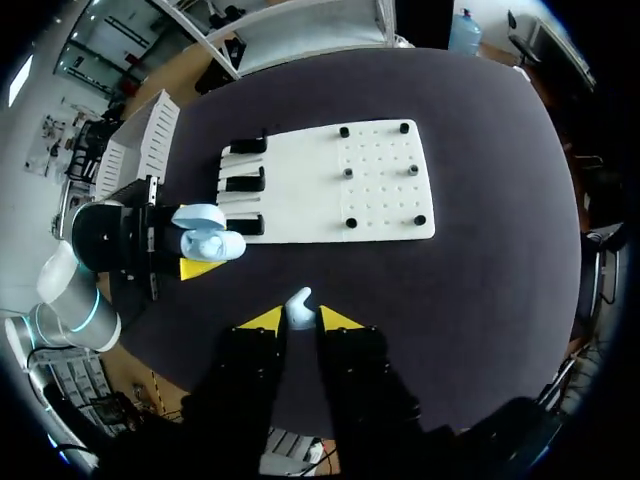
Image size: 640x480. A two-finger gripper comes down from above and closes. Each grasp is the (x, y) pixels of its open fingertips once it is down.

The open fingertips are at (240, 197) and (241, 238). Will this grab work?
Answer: No

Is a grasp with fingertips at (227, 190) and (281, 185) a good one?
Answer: Yes

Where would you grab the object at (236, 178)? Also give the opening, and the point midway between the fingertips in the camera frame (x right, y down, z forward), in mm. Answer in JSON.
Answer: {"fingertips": [[251, 199], [253, 172]], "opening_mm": 40, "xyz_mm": [-76, -65, 279]}

